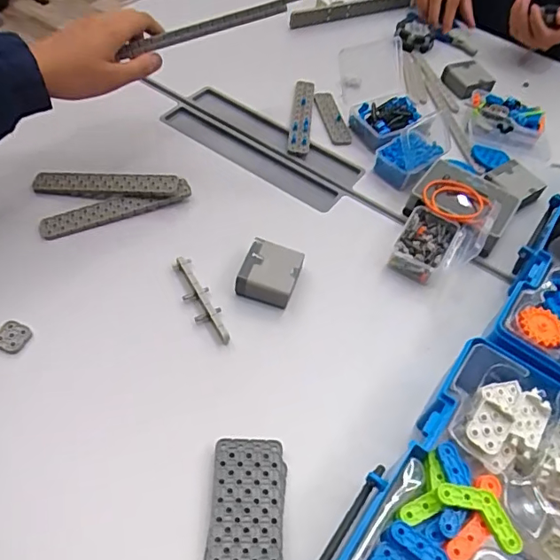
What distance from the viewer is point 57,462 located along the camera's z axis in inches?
15.32

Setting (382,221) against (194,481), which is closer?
(194,481)

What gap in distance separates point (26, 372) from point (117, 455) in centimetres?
10.5

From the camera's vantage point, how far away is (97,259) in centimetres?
49.0

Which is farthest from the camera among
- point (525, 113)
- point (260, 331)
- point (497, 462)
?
point (525, 113)

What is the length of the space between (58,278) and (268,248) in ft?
0.644

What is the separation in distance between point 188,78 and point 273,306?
1.732ft

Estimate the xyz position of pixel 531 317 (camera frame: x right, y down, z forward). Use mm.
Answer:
(200, 30, 407)

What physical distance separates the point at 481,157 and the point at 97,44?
0.447 m

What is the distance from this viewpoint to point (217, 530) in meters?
0.352

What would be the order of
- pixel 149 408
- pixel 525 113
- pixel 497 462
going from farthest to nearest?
pixel 525 113 > pixel 149 408 > pixel 497 462

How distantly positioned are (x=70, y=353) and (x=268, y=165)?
0.304 m

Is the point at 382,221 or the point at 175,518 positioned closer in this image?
the point at 175,518

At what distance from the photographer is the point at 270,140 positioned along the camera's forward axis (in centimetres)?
62.2

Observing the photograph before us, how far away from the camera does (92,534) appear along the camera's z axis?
35.9cm

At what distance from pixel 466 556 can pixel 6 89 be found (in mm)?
486

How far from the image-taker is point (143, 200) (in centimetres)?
52.2

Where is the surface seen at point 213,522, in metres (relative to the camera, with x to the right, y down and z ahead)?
(-0.046, 0.168, 0.355)

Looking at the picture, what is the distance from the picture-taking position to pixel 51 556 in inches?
13.67

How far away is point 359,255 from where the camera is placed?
0.526 meters

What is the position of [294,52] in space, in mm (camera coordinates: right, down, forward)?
(23, -355, 799)

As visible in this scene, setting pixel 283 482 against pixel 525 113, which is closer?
pixel 283 482

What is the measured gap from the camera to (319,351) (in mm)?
456
